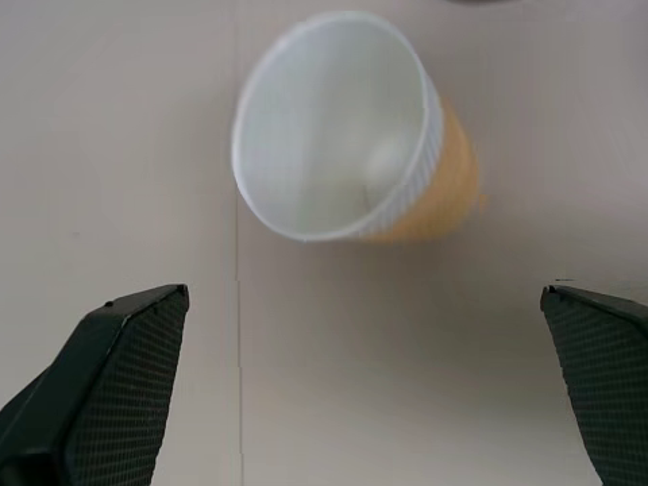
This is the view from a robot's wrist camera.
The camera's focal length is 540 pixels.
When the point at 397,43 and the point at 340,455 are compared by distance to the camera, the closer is the point at 397,43.
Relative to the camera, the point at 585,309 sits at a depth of 9 centimetres.
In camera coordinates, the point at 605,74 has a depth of 21 centimetres.
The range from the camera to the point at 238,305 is 30 centimetres.
